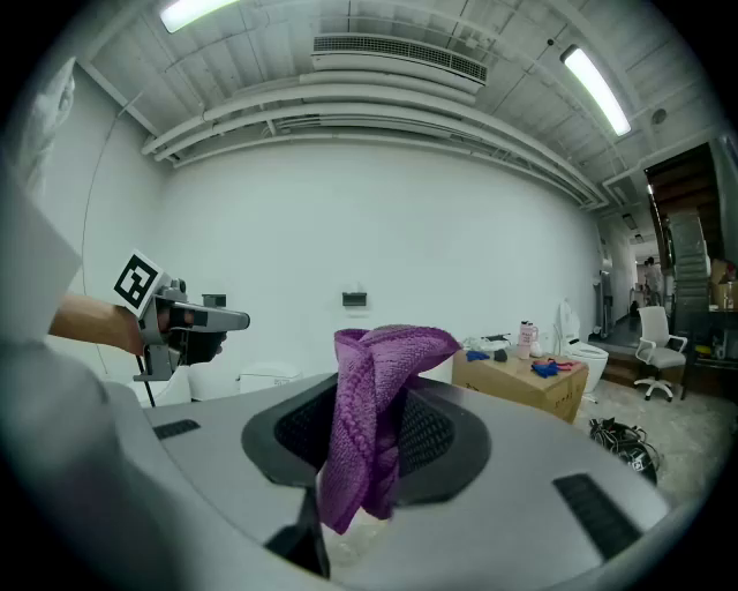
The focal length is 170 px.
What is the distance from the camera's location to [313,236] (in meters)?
1.158

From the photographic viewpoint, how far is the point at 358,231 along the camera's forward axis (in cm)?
119.3

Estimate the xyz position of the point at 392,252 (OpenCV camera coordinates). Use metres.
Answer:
(0.154, -0.290, 1.217)

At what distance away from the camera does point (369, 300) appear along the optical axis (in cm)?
118.8

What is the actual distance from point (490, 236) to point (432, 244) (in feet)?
1.961

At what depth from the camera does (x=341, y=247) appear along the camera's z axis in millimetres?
1178

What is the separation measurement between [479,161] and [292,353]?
7.956 ft

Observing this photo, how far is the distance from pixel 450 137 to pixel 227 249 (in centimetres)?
217.0

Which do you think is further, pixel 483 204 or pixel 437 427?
pixel 483 204

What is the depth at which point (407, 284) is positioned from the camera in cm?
122.1

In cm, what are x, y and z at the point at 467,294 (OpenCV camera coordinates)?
(75.7, 1.5, 126.9)

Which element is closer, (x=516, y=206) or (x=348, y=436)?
(x=348, y=436)

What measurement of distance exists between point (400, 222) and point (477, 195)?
0.845 metres

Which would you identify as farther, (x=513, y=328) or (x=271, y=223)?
(x=513, y=328)

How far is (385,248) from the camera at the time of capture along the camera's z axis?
1212 millimetres

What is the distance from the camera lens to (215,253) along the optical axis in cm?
107.2

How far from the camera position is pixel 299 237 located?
1147 mm
